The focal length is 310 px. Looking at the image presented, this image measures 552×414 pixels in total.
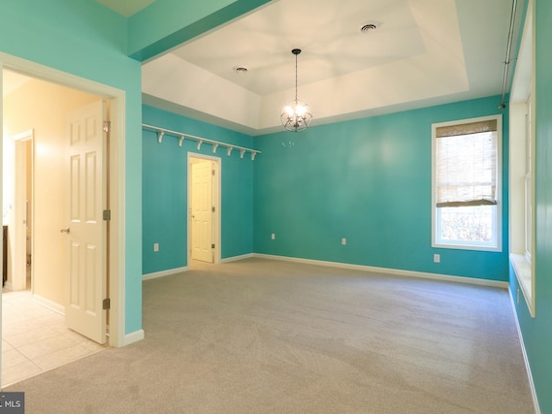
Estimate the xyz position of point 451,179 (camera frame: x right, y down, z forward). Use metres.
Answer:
(2.72, -0.42, 4.84)

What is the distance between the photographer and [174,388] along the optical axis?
1961mm

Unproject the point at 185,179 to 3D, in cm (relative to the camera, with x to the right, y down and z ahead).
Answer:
(-164, -49, 553)

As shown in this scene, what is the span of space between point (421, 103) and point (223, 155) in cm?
366

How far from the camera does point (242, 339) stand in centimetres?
268

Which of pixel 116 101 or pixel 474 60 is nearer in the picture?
pixel 116 101

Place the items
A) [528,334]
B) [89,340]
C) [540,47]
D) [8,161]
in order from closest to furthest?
[540,47], [528,334], [89,340], [8,161]

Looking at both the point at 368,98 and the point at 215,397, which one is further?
the point at 368,98

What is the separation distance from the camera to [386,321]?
317cm

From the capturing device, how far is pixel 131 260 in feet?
8.50

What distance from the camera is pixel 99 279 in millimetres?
2565

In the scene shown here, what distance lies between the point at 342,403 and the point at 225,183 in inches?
198

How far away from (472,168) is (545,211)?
12.0 feet

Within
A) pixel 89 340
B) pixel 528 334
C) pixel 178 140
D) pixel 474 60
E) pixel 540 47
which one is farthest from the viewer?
pixel 178 140

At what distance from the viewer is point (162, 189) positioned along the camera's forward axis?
5159mm

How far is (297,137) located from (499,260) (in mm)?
3991

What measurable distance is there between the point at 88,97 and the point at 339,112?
3867 mm

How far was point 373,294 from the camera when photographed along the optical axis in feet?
13.4

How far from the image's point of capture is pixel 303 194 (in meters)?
6.28

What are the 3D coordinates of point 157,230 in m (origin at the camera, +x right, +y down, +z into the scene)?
(-1.99, 0.39, 5.08)

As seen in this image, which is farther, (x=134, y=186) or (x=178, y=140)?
(x=178, y=140)

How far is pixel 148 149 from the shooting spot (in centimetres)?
493

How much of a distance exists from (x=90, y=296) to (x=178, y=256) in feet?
9.00
